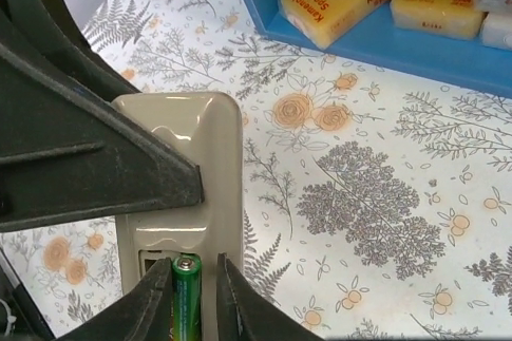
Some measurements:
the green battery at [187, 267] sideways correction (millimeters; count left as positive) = 2
